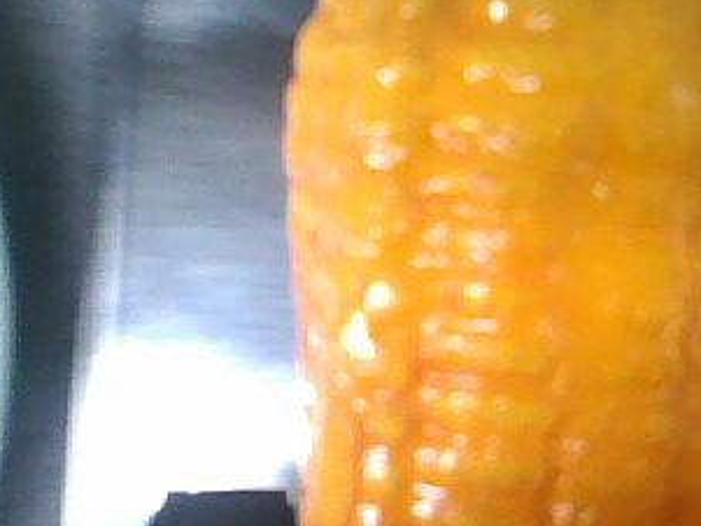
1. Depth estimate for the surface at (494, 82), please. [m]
0.086 m
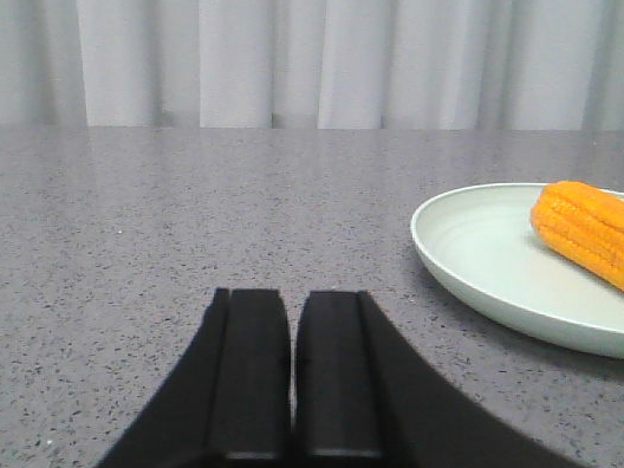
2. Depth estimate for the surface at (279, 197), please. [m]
0.475 m
